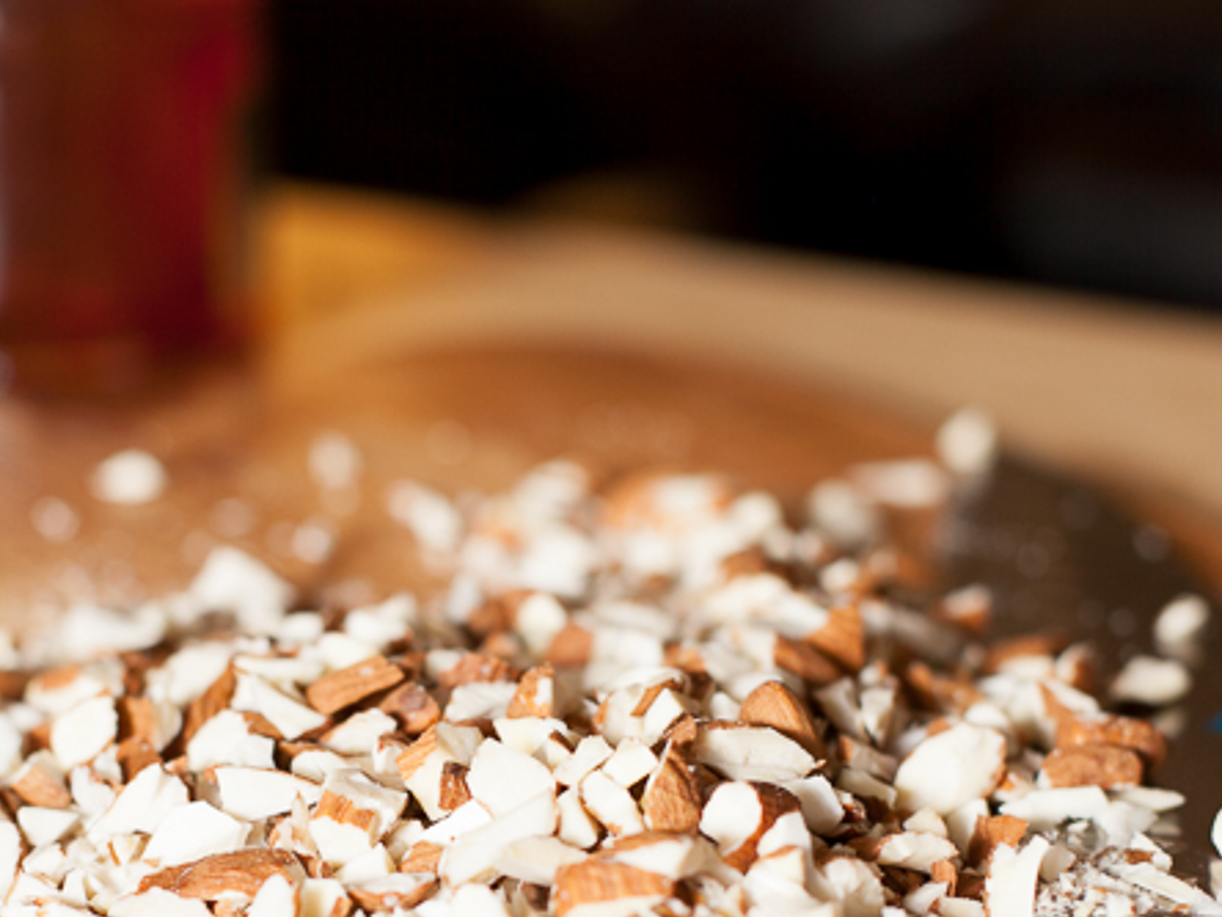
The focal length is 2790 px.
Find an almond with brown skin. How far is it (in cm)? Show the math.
Pixel: (227, 874)
Endpoints: (141, 888), (301, 863)
Apparent span = sqrt((301 - 141)**2 + (888 - 863)**2) = 162 px
Real span ~ 1.7 cm
Depth = focal length * real span / apparent span = 2790 * 1.7 / 162 = 29.3 cm
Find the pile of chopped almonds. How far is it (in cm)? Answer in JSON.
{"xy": [505, 852], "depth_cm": 28.9}
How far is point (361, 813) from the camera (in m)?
0.296
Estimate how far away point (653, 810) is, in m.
0.291
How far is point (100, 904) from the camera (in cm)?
30.0
